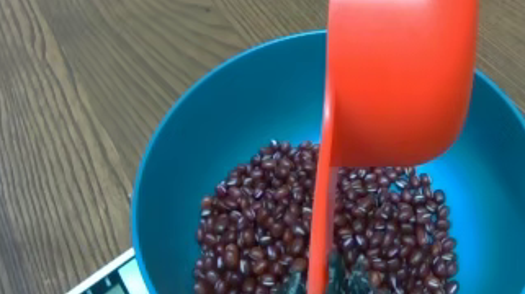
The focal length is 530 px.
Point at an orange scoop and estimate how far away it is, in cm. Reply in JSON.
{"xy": [401, 5], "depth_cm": 10.0}
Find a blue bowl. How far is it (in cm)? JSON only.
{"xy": [252, 103], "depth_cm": 27.6}
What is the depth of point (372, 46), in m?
0.100
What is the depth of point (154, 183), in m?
0.228
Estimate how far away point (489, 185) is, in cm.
25.3
